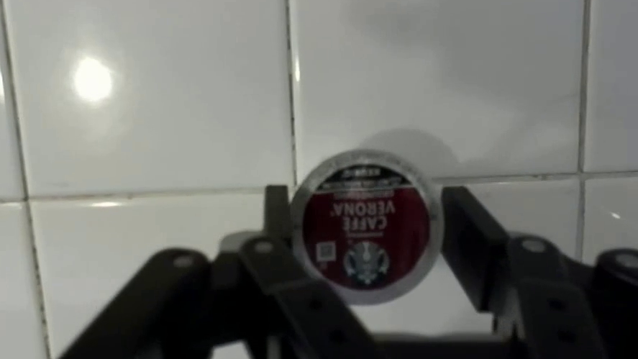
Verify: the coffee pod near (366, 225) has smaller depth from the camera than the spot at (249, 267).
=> no
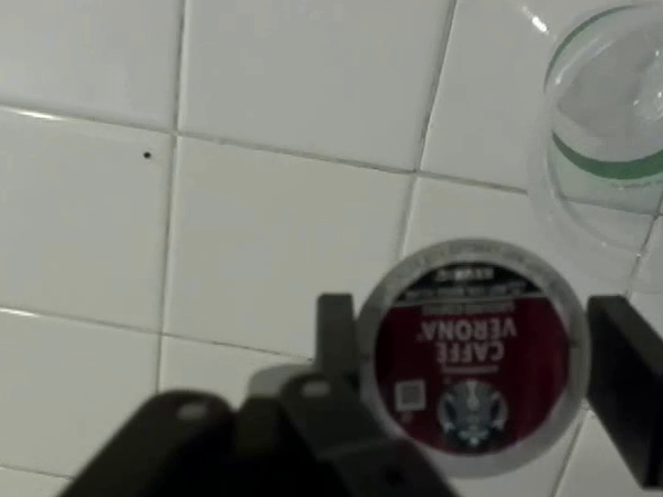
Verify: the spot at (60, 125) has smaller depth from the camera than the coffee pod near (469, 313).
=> no
